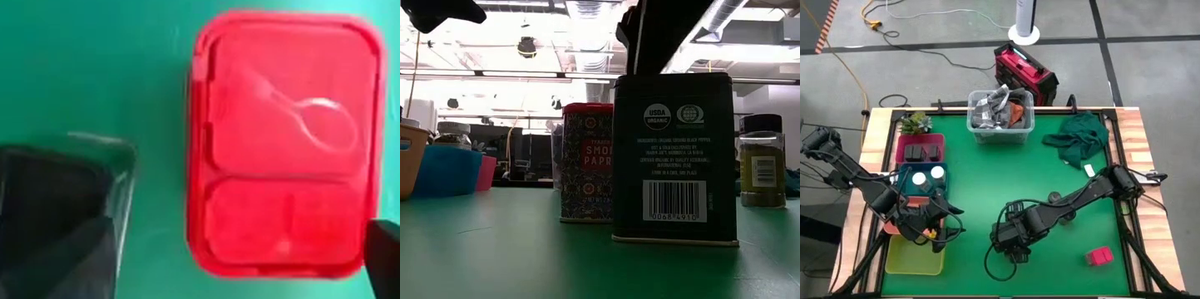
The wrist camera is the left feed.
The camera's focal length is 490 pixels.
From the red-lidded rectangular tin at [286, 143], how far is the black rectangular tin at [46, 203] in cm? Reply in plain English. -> About 5.7 cm apart.
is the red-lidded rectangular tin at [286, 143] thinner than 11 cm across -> Yep
